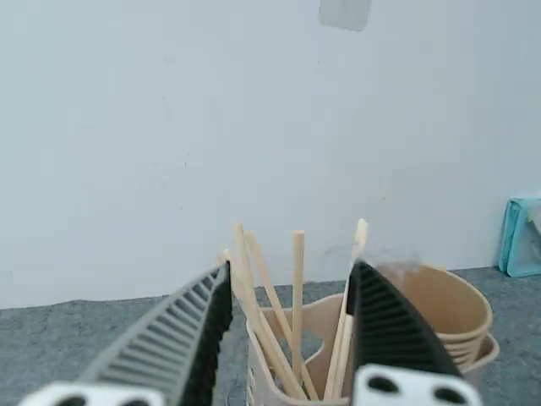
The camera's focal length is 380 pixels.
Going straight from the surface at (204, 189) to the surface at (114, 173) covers 4 in.
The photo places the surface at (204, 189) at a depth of 18 in.
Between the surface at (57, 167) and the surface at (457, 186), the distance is 20 in.
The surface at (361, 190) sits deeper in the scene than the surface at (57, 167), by 4 in.
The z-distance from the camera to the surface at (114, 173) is 17 in.
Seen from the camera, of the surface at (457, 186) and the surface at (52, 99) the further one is the surface at (457, 186).
